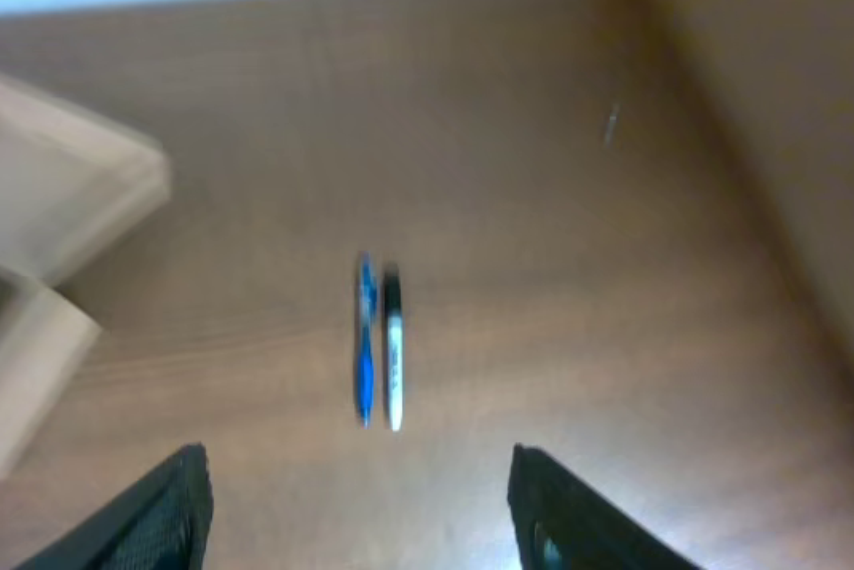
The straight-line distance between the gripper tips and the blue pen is thirty-nine centimetres.
